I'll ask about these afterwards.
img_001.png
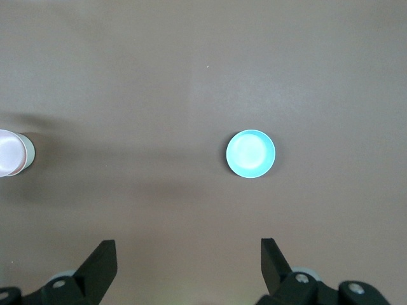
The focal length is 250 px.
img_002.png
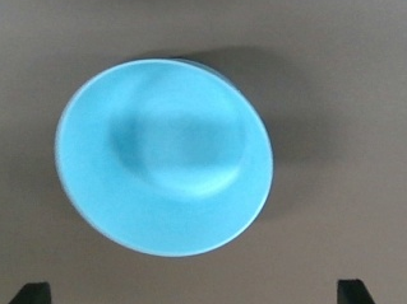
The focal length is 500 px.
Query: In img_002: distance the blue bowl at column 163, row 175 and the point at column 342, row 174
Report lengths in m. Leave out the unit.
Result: 0.112
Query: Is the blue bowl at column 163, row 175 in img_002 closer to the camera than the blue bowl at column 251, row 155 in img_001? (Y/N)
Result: Y
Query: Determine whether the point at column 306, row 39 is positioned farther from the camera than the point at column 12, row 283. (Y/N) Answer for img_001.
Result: N
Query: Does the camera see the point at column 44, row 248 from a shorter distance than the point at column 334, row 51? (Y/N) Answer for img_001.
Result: N
